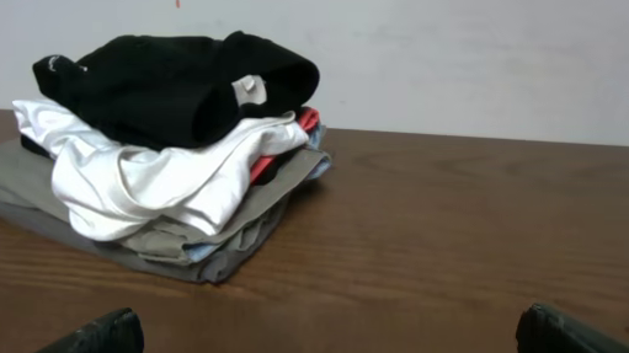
To bring the tool in line with the olive-grey garment at (212, 271), nudge it left.
Along the tool axis, the white garment at (122, 185) sits beyond the tool tip by 178 millimeters.
Seen from the wrist camera, the red garment at (310, 117) is offset from the fingertips by 22 millimeters to the left.
